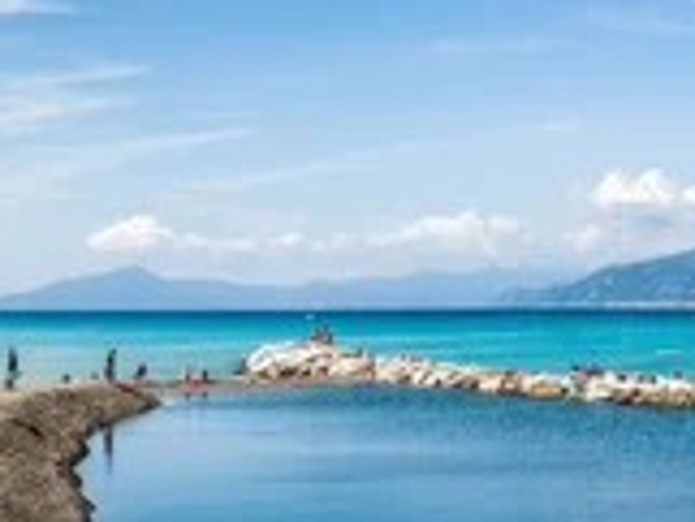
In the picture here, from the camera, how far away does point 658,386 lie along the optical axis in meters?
71.1

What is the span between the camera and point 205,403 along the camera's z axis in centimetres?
7434

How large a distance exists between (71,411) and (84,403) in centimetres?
385

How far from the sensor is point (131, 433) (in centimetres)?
5964

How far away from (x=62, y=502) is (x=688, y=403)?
124 feet

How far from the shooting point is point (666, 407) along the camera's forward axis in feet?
223

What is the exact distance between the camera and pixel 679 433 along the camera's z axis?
186 ft

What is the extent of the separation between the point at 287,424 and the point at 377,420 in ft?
13.4

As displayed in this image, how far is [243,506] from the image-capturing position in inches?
1556

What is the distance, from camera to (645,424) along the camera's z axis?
60.4 meters

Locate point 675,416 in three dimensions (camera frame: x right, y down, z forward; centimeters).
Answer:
(1415, 671, 6392)

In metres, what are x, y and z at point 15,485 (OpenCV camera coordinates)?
(-7.75, 5.36, 37.44)

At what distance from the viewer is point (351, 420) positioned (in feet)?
214

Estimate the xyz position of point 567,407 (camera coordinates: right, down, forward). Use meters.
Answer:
(10.29, 6.85, 69.73)

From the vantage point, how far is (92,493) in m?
42.3
